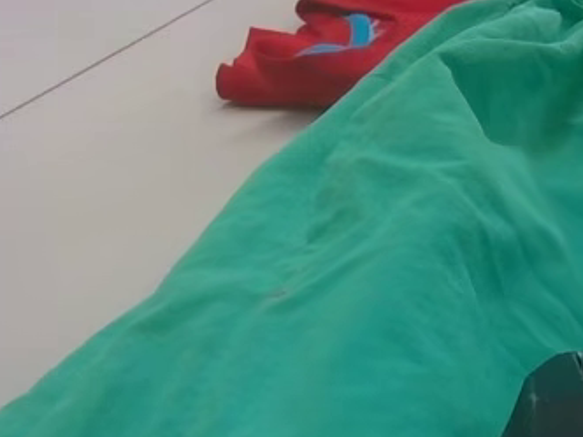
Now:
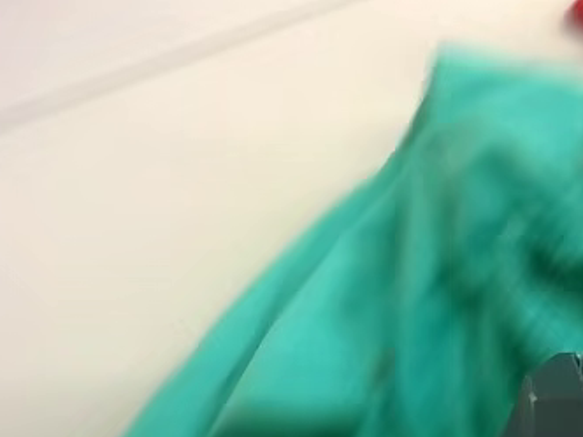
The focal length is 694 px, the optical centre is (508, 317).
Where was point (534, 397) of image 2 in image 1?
on the gripper
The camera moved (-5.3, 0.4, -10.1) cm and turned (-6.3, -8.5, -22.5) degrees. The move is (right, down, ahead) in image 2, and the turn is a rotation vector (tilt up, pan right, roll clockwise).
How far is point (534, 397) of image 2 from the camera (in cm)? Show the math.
Match in image 1: it moves with the camera, so can't triangulate
Depth ≈ 7.5 cm
